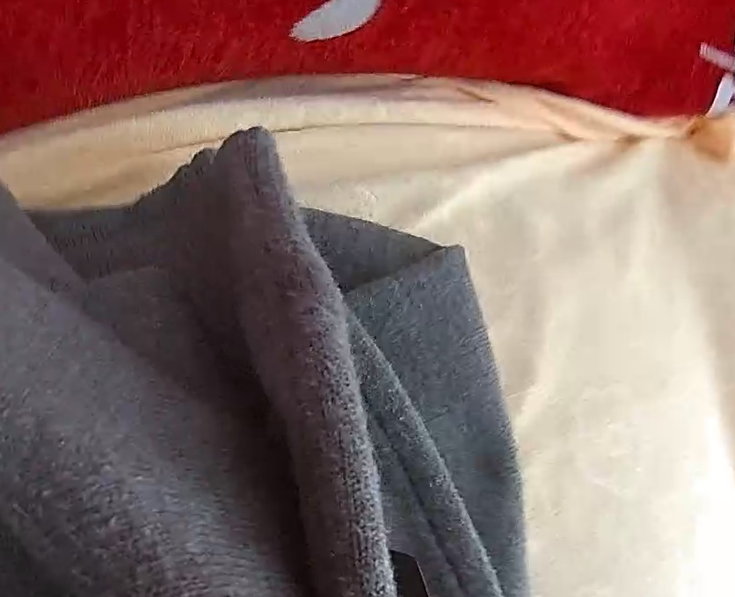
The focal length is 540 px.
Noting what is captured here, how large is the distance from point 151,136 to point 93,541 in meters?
0.17

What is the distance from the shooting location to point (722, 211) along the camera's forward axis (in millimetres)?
343

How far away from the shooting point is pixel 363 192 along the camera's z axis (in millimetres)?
220

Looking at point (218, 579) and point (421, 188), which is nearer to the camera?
point (218, 579)

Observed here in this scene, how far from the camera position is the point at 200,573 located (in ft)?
0.21

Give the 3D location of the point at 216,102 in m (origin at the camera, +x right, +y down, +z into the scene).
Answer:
(-0.058, -0.081, 0.204)

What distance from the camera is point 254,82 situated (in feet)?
0.70

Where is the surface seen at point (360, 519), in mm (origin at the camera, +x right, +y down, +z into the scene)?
(0, 32, 75)

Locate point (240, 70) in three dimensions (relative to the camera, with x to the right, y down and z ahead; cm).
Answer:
(-4.8, -9.4, 20.2)

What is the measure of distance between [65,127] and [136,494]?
16.9cm

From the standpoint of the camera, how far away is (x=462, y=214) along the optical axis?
238mm

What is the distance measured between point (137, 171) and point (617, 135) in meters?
0.29

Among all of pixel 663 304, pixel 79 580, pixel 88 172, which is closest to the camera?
pixel 79 580

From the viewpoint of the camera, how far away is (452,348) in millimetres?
190

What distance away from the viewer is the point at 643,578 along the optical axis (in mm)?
208

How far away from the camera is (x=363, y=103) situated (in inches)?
9.23

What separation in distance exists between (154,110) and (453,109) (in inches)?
5.57

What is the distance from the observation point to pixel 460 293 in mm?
197

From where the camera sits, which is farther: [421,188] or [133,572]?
[421,188]

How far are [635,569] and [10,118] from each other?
32.7 centimetres

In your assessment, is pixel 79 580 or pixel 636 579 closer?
pixel 79 580

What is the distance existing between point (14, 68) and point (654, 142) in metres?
0.38

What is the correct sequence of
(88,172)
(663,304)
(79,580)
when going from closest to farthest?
1. (79,580)
2. (88,172)
3. (663,304)
